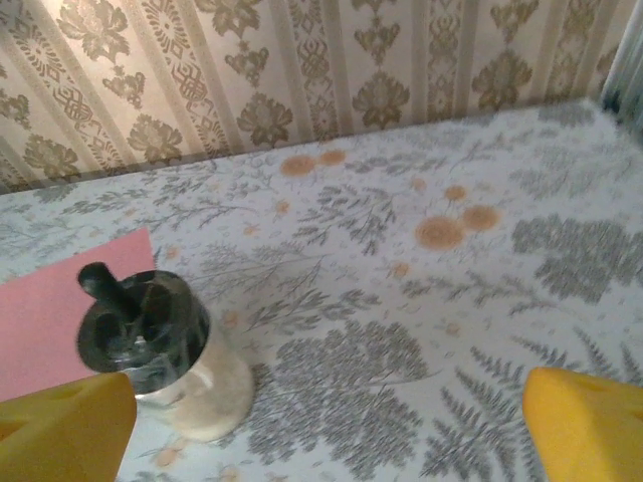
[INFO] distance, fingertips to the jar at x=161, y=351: 4.8 inches
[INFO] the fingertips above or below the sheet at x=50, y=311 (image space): below
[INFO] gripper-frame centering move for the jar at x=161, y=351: 3.1 inches left, 2.1 inches down
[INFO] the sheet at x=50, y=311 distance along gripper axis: 9.0 inches
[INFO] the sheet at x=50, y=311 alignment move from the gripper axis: 9.9 inches left, 5.4 inches down
